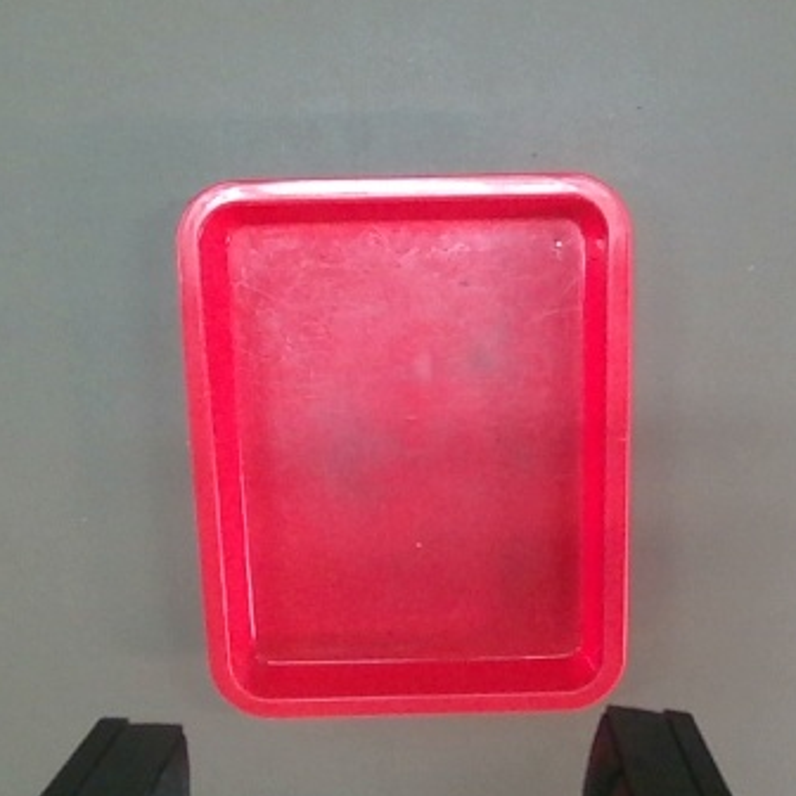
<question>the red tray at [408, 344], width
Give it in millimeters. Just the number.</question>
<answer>262</answer>
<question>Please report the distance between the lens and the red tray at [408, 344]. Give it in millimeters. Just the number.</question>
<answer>567</answer>
